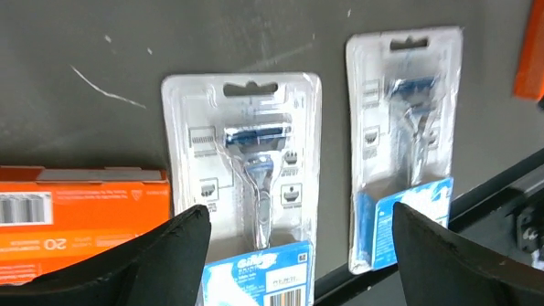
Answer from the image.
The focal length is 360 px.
Would cropping away the left half of this picture keep the orange pack near (61, 216) in view? -> no
A point further along the ray from the blister pack near (403, 74) past the orange pack near (61, 216) lies on which side of the orange pack near (61, 216), right or left? -> left
To line up the gripper with the blister pack near (403, 74), which way, left or right, should the blister pack near (403, 74) be moved in the camera's view? -> left
Looking from the bottom of the picture upward, is the blister pack near (403, 74) seen earlier than the orange pack near (61, 216)? -> no
